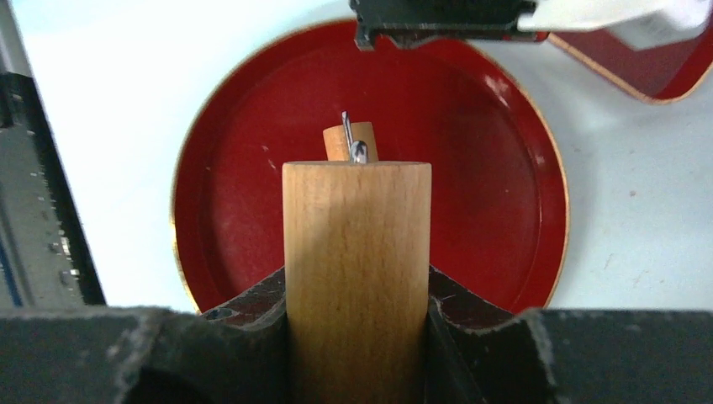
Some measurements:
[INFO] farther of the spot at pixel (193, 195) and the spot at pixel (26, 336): The spot at pixel (193, 195).
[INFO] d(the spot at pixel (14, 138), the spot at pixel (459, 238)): 15.2 inches.
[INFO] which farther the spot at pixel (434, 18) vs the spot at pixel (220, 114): The spot at pixel (220, 114).
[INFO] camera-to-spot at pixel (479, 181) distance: 11.4 inches.
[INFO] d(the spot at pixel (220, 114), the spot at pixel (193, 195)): 2.8 inches.
